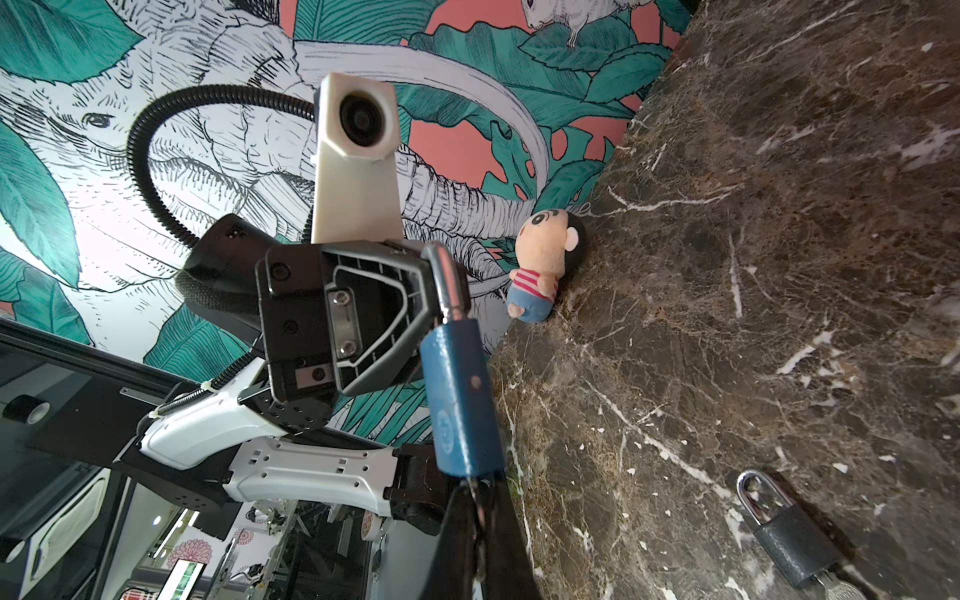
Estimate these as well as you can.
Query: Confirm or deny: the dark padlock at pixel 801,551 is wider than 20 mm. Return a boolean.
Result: true
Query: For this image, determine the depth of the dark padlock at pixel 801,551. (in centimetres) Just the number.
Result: 18.8
